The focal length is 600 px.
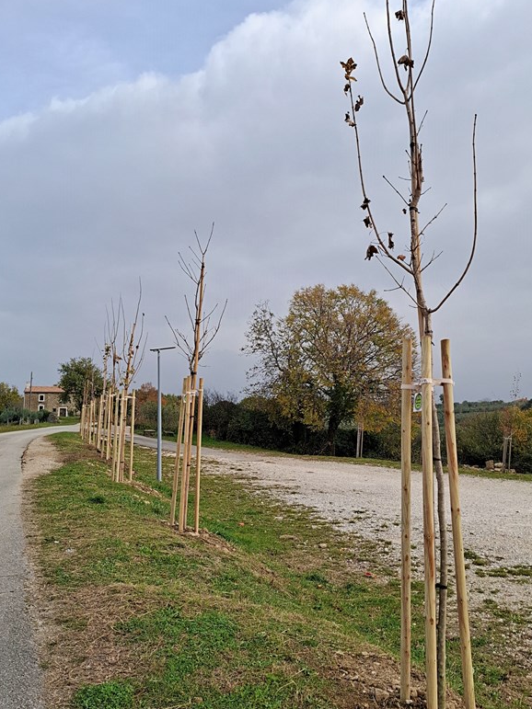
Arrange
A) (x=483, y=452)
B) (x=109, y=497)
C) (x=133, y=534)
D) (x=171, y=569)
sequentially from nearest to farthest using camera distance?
1. (x=171, y=569)
2. (x=133, y=534)
3. (x=109, y=497)
4. (x=483, y=452)

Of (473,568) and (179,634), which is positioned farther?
(473,568)

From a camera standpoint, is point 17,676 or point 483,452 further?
point 483,452

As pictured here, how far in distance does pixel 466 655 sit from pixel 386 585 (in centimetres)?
364

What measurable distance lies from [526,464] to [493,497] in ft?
35.9

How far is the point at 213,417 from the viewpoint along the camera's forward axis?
38.2m

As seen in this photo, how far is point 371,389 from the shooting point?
2749 cm

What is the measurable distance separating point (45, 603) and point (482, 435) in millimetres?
23928

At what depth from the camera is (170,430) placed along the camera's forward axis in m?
41.1

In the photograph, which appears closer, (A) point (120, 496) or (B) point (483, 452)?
(A) point (120, 496)

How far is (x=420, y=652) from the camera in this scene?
4.50 m

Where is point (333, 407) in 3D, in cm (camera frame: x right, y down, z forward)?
(330, 262, 2895)

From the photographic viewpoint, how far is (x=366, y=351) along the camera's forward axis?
27918mm

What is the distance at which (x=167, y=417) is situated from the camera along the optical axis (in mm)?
42040

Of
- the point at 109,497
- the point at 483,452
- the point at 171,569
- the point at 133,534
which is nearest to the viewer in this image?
the point at 171,569

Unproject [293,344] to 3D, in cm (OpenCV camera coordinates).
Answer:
(136, -47, 2984)

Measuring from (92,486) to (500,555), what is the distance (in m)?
6.72

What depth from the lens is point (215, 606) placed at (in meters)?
4.54

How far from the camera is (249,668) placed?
3488 millimetres

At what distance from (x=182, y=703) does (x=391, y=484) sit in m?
13.4

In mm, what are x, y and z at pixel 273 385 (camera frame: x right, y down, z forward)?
(408, 1622, 30351)

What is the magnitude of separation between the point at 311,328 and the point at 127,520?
22.1 m

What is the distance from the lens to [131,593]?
474 centimetres
